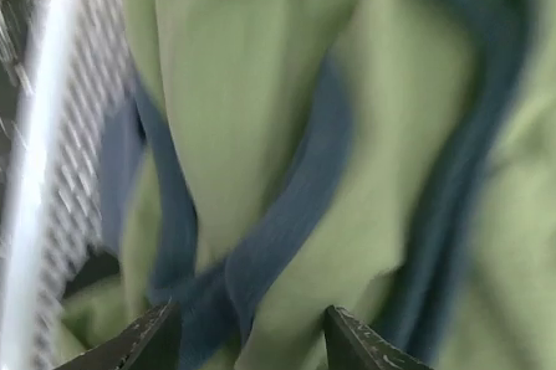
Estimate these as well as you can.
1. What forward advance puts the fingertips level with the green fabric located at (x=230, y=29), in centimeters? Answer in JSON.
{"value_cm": 8}
